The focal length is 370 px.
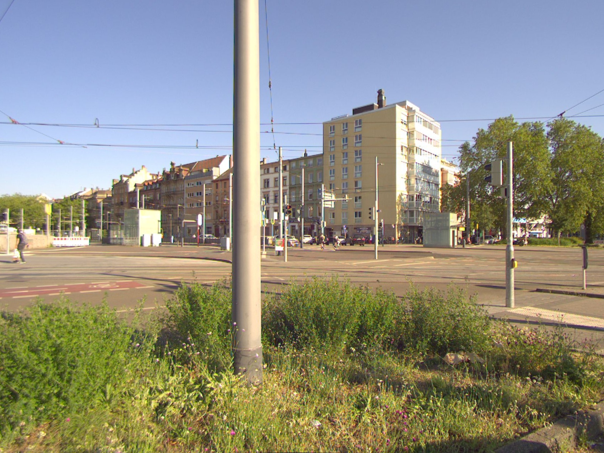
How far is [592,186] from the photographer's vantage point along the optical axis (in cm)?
5562

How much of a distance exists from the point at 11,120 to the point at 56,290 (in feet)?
26.5

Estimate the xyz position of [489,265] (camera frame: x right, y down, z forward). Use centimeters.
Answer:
(890, 175, 1768)

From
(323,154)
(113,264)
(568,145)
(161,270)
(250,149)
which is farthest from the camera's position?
(323,154)

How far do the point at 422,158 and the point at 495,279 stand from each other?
200 ft

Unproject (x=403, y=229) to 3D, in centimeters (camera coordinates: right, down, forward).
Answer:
(1807, 49, 6621)

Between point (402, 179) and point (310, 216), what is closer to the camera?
point (402, 179)

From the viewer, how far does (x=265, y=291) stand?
976 cm

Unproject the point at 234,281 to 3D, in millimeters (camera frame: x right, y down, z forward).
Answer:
(-2090, 1641, 11592)

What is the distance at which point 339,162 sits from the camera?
231 ft

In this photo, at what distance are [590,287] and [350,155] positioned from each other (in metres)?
60.7

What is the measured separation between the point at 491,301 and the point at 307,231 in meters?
67.0

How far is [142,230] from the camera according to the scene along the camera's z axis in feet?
142

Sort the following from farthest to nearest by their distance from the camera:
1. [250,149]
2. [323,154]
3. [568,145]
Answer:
[323,154], [568,145], [250,149]

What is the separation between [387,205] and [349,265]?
48.9 meters

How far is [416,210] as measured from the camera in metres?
67.2

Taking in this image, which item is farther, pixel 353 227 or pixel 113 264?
pixel 353 227

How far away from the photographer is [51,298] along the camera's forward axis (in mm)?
8349

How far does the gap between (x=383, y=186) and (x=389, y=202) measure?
294cm

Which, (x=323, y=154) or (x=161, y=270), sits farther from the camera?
(x=323, y=154)

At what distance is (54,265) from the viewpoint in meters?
16.7

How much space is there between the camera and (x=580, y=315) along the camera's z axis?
23.0ft

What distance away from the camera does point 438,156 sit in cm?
7880
